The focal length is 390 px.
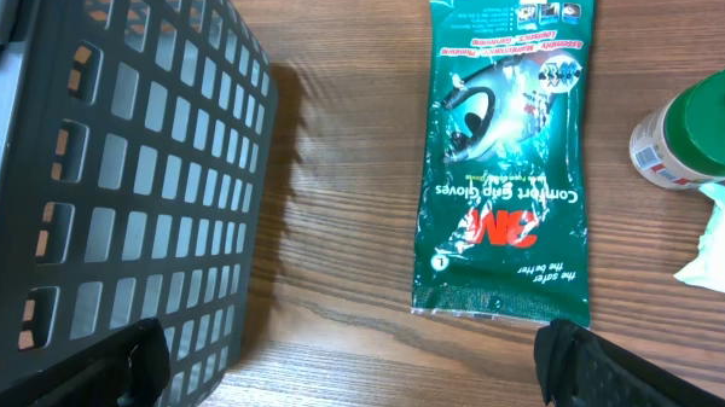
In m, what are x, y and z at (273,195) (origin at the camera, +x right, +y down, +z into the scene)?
(-0.092, -0.009, 0.403)

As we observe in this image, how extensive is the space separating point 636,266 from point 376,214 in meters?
0.221

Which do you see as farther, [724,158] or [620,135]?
[620,135]

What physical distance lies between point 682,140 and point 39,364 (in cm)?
37.3

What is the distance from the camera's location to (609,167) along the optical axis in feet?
1.090

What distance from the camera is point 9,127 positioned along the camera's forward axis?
136 millimetres

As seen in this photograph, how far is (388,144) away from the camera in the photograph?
0.381 meters

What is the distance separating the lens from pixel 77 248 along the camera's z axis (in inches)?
6.84

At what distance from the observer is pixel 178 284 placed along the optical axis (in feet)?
0.844

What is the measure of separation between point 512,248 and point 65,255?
302mm

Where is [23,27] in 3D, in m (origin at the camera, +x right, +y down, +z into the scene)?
(-0.123, -0.064, 0.139)

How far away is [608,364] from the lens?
0.073m

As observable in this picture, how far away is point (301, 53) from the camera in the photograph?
1.360ft

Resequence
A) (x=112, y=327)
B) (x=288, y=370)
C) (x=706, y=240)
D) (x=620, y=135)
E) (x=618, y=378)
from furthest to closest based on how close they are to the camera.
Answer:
(x=288, y=370) → (x=620, y=135) → (x=706, y=240) → (x=112, y=327) → (x=618, y=378)

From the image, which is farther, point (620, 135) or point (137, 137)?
point (620, 135)

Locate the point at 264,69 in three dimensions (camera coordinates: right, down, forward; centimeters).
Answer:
(-9.1, -12.4, 36.1)

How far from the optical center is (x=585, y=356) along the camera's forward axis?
80mm

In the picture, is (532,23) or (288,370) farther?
(288,370)

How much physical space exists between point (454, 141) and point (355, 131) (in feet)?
0.325

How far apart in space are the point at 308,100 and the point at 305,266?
170mm

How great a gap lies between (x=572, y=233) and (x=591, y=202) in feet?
0.127

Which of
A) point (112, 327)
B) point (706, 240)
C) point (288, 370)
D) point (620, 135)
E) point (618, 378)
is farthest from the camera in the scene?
point (288, 370)

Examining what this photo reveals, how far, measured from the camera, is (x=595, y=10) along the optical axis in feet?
1.145
